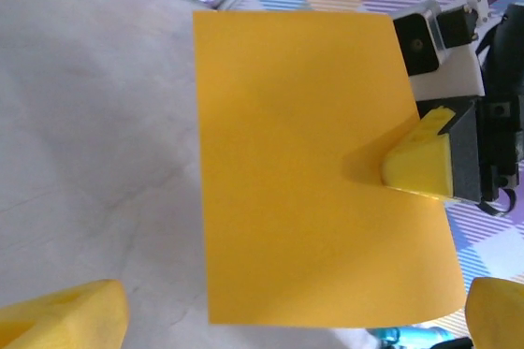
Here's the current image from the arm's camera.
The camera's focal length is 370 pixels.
The straight-line distance between the gripper tips and the sheet at pixel <298, 168> is 10.3 centimeters.
